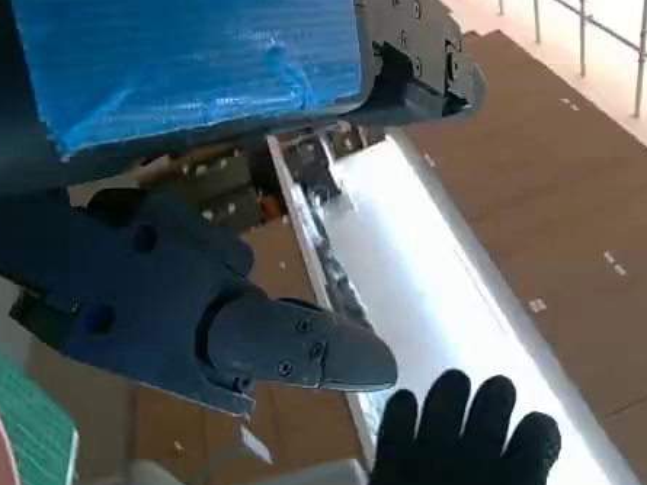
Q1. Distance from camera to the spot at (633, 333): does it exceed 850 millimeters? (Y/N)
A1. Y

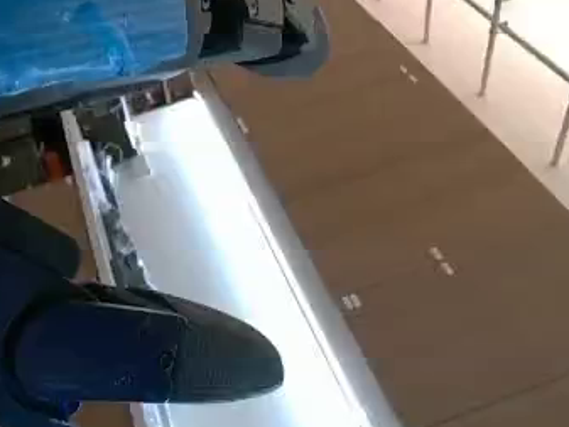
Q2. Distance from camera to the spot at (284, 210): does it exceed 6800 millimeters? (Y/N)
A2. N

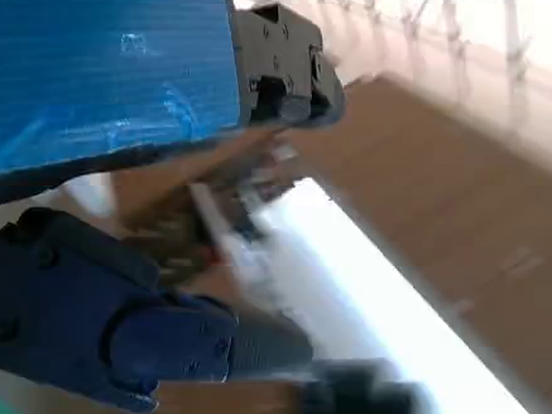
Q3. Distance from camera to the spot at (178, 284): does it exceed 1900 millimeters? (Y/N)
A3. Y

